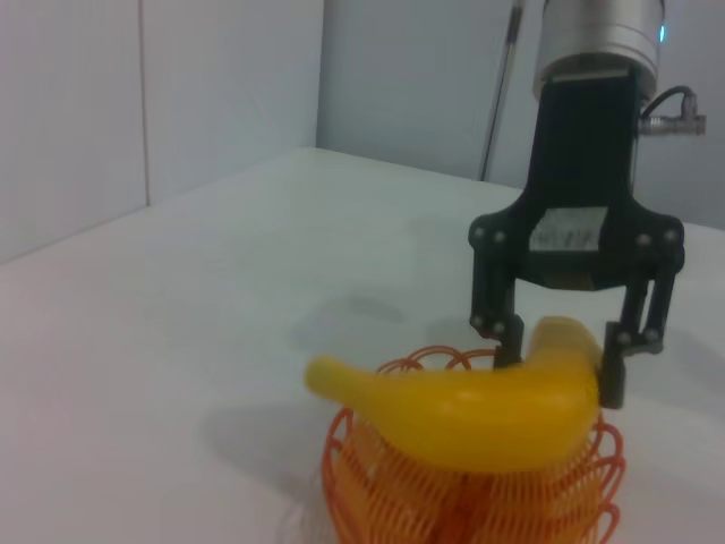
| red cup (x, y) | Not visible. |
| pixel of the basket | (476, 499) |
